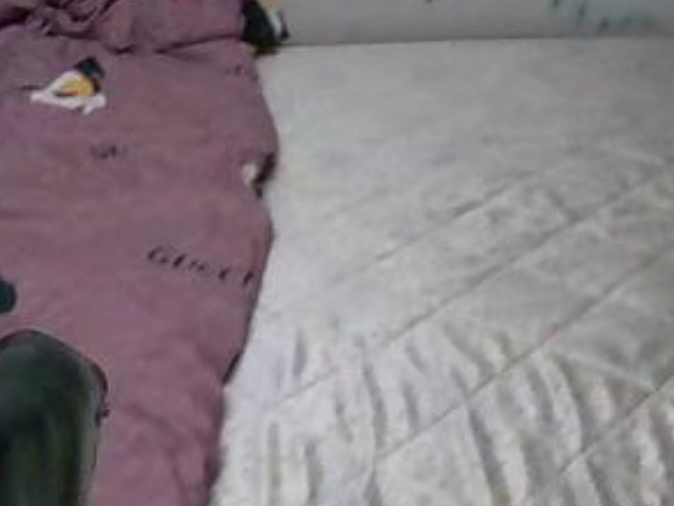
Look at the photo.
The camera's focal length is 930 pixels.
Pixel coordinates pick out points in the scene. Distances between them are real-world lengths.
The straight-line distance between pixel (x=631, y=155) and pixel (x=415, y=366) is forty-six centimetres.
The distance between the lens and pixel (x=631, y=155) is one hundred four centimetres.
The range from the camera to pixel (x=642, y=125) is one hundred eleven centimetres.
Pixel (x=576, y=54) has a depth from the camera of one hundred thirty-five centimetres.
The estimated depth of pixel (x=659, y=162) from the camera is one hundred two centimetres.
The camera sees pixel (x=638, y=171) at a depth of one hundred centimetres.
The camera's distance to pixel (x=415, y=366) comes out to seventy centimetres.
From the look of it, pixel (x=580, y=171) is one hundred centimetres from the camera.
